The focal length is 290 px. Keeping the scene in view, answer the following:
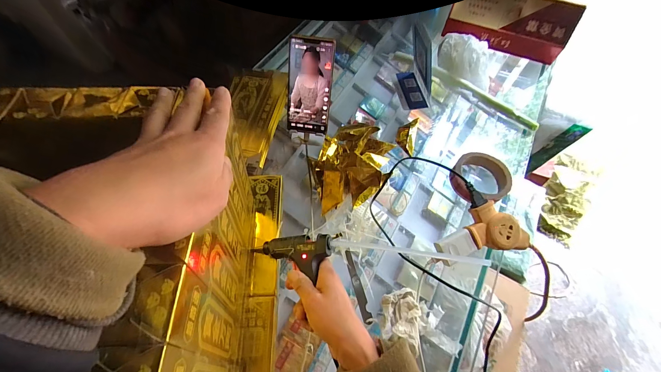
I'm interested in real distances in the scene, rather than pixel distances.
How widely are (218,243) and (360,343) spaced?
0.176 meters

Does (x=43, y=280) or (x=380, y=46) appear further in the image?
(x=380, y=46)

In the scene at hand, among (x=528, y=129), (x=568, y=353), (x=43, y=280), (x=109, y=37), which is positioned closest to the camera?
(x=43, y=280)

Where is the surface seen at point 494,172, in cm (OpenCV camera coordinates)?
(29.8, -2.5, 52.1)

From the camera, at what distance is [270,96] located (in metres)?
0.571

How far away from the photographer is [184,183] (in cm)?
16.2

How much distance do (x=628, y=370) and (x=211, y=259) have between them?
5.524 ft

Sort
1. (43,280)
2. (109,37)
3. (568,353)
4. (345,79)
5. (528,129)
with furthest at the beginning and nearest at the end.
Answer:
(109,37)
(568,353)
(345,79)
(528,129)
(43,280)

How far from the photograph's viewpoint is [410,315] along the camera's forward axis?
397 millimetres

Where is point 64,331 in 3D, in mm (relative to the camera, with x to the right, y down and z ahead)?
(-104, 57, 112)

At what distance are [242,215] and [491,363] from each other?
0.608 meters

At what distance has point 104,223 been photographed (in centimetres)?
12.7

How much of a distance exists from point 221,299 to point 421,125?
0.687 meters

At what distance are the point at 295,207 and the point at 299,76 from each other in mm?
254

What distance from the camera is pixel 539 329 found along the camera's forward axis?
1.176m

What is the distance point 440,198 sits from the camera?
715mm

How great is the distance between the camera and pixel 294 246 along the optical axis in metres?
0.391

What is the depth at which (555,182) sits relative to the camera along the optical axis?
50.33 inches

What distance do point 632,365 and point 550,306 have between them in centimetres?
34.5

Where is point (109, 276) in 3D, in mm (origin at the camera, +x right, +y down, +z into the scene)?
(-94, 38, 121)

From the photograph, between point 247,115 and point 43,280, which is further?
point 247,115

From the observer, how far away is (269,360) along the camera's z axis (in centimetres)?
35.9

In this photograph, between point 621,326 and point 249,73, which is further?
point 621,326
